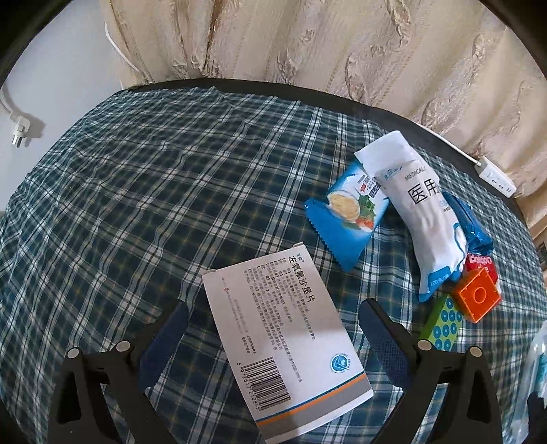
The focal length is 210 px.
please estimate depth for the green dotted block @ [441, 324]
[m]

0.111 metres.

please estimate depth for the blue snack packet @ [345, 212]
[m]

0.144 metres.

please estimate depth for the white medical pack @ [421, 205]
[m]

0.129 metres.

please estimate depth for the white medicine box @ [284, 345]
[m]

0.096 metres.

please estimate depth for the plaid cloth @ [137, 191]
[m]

0.164 metres.

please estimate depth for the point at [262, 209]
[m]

0.165 metres.

